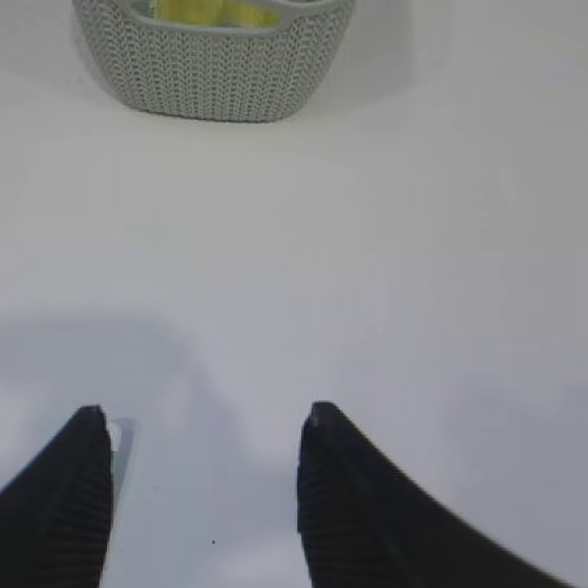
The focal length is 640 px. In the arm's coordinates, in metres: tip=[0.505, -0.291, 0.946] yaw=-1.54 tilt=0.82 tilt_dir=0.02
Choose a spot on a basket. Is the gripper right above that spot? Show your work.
Basket: pixel (170, 68)
Spot straight below the gripper: (189, 499)
Gap right in the image ≈ -0.010 m
Gap up in the image ≈ 0.212 m
Image right, in the arm's axes = (cos(yaw), sin(yaw)) = (cos(-1.54), sin(-1.54)) = (0.031, -1.000)
Image up, in the arm's axes = (-sin(yaw), cos(yaw)) = (1.000, 0.031)
Move = gap right × image right + gap up × image up = -0.010 × (0.031, -1.000) + 0.212 × (1.000, 0.031) = (0.212, 0.017) m
Target = tip + move = (0.505, -0.291) + (0.212, 0.017) = (0.717, -0.274) m
Distance to move = √(0.212² + 0.017²) = 0.213 m
Lined up (within 0.02 m)? 0.213 ≥ 0.02, so no
